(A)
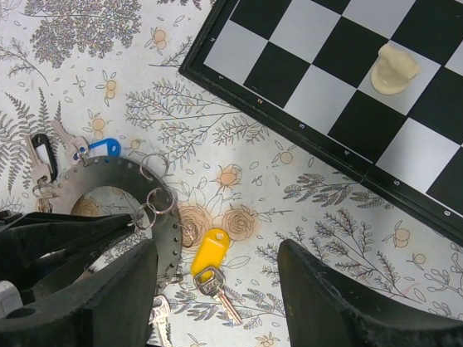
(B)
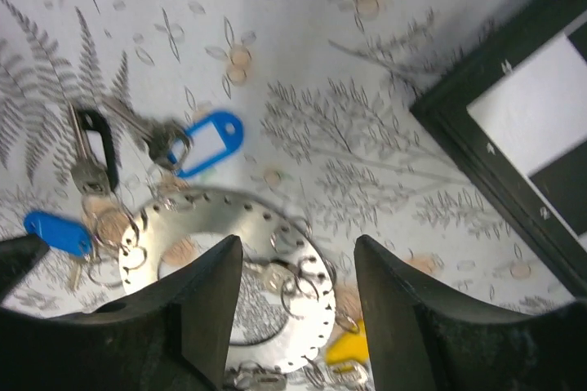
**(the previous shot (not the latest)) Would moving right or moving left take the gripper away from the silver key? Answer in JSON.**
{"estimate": "right"}

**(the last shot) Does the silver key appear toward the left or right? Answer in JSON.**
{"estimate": "left"}

